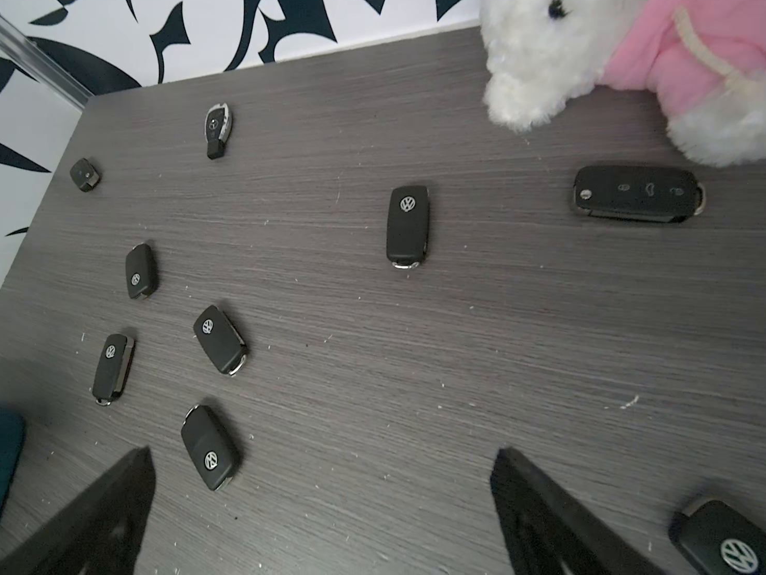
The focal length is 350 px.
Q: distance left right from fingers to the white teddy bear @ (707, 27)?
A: 22.5cm right
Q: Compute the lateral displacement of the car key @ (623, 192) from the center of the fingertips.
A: 19.8cm right
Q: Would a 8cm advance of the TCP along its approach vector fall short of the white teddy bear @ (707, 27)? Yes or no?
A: yes
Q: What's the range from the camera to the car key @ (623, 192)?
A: 24.0cm
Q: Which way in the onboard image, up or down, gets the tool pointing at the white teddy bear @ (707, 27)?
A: up
